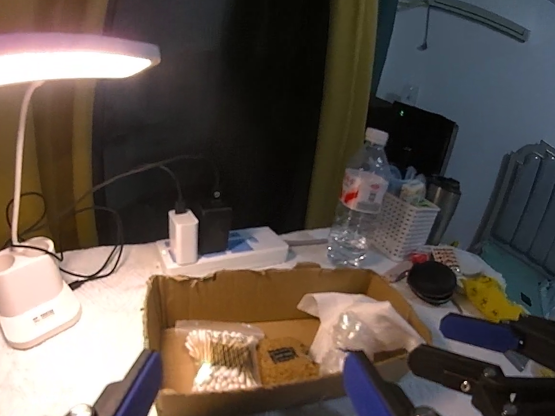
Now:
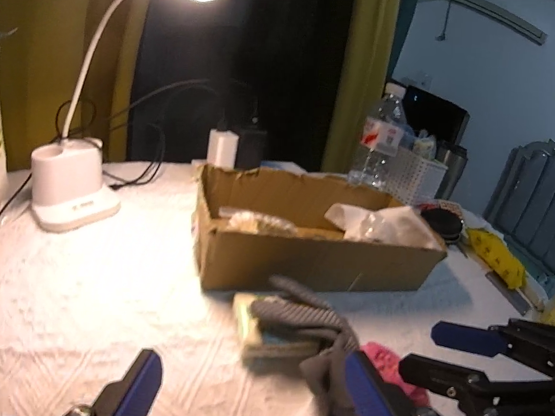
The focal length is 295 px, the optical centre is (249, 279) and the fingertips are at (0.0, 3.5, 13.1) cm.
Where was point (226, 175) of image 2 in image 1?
[181, 284]
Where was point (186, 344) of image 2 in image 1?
out of view
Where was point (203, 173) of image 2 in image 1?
[154, 284]
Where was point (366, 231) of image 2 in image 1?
[338, 340]
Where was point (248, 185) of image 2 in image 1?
[206, 291]
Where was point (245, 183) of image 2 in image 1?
[202, 289]
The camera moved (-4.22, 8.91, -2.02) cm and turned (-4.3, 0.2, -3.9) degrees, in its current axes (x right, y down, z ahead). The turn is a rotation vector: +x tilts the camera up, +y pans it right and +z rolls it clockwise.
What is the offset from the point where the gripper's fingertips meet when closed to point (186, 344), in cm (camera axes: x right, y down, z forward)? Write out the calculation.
Match in image 1: out of view, so can't triangulate
Depth ≈ 20.0 cm
Right of the camera ≈ -4.4 cm
Down from the camera ≈ 4.5 cm
From the fingertips = (right, down, depth) − fingertips = (-4.4, 4.5, 20.0) − (0.0, 3.5, 13.1) = (-4.4, 1.0, 6.9) cm
Between the fingers? no
